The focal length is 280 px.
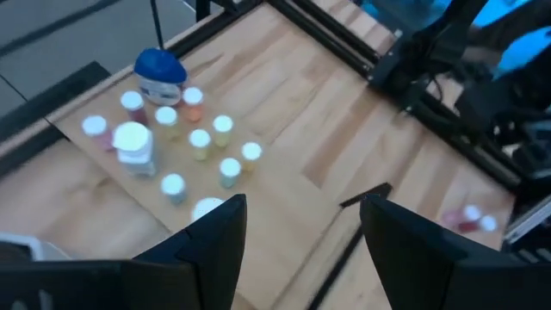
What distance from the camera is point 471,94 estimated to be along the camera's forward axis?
35.8cm

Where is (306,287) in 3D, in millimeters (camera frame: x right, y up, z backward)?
(43, -204, -437)

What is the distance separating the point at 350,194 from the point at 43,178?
0.495 meters

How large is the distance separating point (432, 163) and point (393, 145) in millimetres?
96

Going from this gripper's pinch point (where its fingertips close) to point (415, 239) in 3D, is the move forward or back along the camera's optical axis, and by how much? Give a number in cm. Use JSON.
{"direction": "back", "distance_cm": 3.9}

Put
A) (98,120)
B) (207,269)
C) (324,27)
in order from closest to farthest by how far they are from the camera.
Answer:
(207,269) → (98,120) → (324,27)

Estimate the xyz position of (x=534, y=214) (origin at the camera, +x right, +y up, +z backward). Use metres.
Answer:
(0.501, -0.112, -0.541)

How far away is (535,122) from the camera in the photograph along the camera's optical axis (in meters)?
0.351

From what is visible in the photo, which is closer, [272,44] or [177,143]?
[177,143]

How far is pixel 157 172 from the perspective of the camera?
0.407m

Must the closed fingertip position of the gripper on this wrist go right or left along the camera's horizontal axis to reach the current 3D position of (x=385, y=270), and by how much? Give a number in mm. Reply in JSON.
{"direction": "right", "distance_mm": 23}

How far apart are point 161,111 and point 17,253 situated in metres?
0.212

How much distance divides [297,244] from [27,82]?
158.2cm

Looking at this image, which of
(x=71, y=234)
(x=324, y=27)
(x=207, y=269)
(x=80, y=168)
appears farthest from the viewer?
(x=324, y=27)

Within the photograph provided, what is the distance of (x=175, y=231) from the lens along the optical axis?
0.383 metres

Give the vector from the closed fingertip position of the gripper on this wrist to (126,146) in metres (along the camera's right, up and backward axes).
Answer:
(-0.189, 0.032, -0.217)

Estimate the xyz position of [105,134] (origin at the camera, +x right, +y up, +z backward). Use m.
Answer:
(-0.235, 0.031, -0.377)

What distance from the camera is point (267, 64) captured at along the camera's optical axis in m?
0.588

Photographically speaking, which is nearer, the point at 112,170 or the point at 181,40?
the point at 112,170

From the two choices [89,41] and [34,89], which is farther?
[89,41]

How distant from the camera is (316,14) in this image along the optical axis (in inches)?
26.31

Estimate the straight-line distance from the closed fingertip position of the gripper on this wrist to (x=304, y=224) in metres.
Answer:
0.332

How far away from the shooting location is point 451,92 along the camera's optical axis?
27.25 inches

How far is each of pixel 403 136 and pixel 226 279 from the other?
60.0 cm

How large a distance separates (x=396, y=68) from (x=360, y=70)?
0.080 m

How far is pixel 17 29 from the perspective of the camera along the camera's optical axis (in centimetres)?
138.2

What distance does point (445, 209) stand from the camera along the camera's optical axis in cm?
55.4
